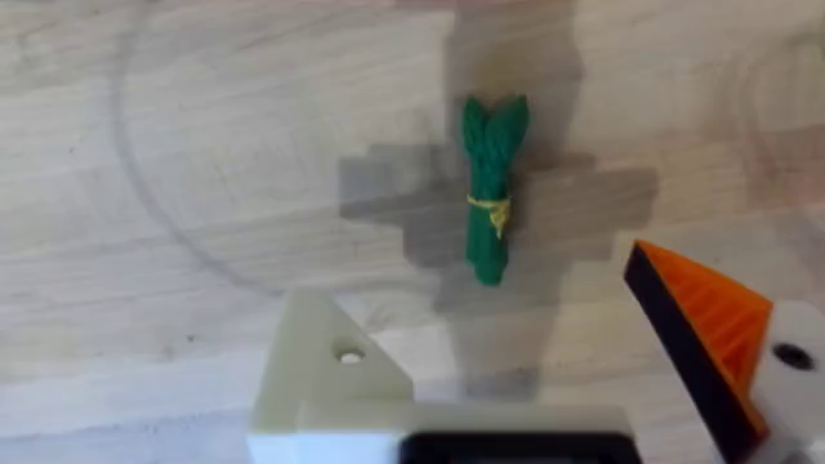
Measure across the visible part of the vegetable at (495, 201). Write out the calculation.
Physical size ~ 10.1 cm
Endpoints: (495, 105), (495, 285)
Size in the image = 285 - 105 = 180 px
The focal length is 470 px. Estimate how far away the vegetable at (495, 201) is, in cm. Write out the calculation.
Depth = focal length * physical size / size in the image = 470 * 10.1 / 180 = 26.4 cm
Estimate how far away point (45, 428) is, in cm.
35.4
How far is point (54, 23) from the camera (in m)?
0.242
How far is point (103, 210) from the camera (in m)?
0.283
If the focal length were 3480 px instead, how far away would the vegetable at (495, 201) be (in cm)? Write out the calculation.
Depth = focal length * physical size / size in the image = 3480 * 10.1 / 180 = 195.3 cm
